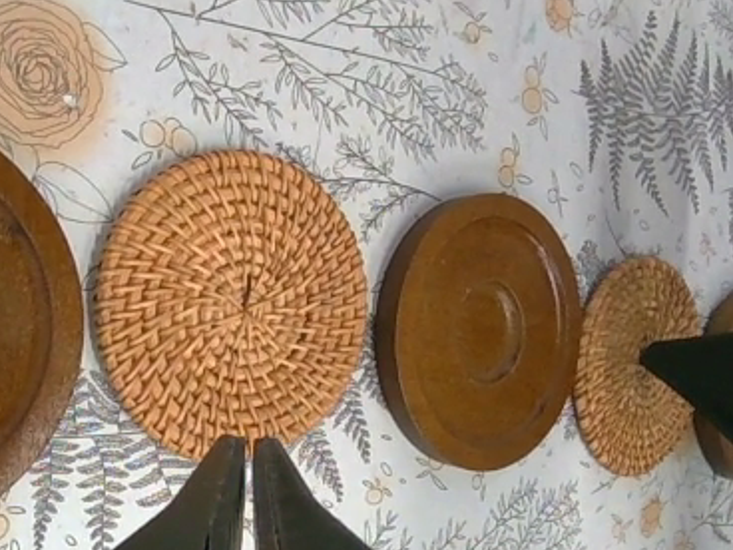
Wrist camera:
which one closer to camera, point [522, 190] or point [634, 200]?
point [522, 190]

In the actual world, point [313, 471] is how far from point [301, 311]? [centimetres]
~5.7 cm

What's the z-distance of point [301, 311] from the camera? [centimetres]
~25.5 cm

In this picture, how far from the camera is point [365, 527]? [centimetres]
~28.1 cm

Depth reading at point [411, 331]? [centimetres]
~28.4 cm

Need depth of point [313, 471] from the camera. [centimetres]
~26.6 cm

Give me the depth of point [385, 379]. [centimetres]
~28.3 cm

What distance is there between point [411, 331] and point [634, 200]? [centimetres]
~16.8 cm

